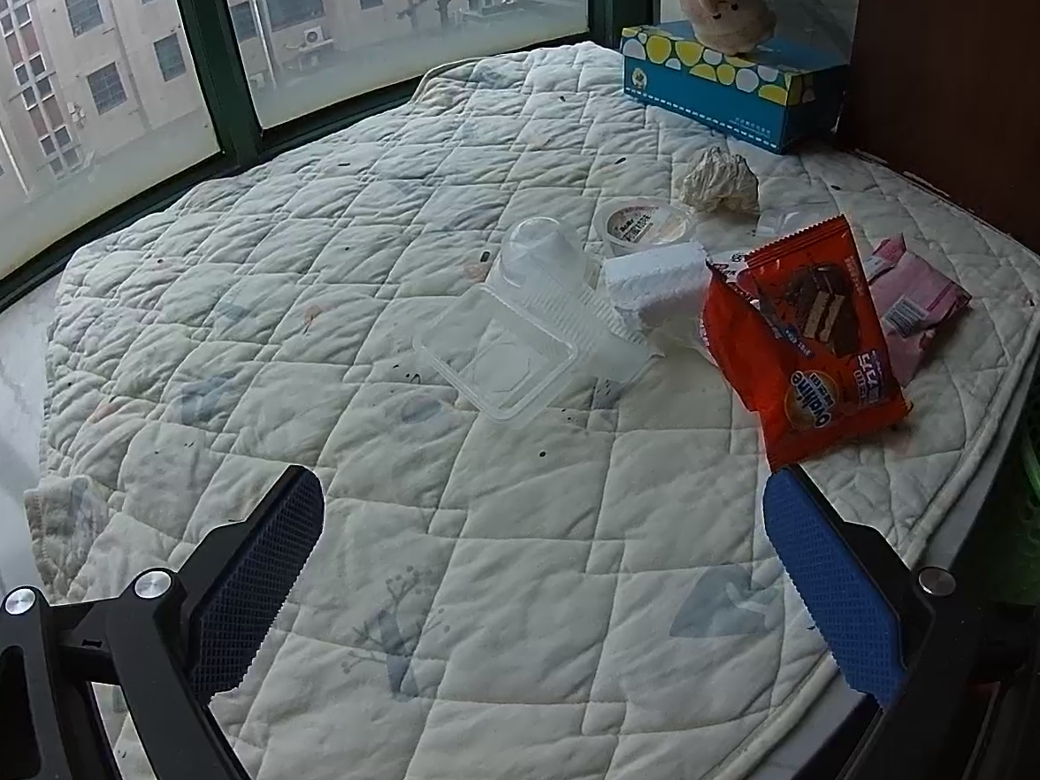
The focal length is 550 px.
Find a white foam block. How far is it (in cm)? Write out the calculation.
Location: (654, 286)
Opposite edges: (609, 297), (709, 272)
Apparent size = sqrt((709 - 609)^2 + (297 - 272)^2) = 103 px
True size ≈ 5.9 cm
Depth = focal length * true size / apparent size = 550 * 5.9 / 103 = 31.5 cm
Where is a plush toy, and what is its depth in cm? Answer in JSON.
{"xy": [724, 7], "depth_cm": 42.5}
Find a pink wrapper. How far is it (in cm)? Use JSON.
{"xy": [915, 304], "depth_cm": 29.9}
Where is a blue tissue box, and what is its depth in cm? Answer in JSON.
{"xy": [735, 87], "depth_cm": 48.9}
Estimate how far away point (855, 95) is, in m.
0.48
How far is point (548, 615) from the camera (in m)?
0.21
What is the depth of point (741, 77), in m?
0.48
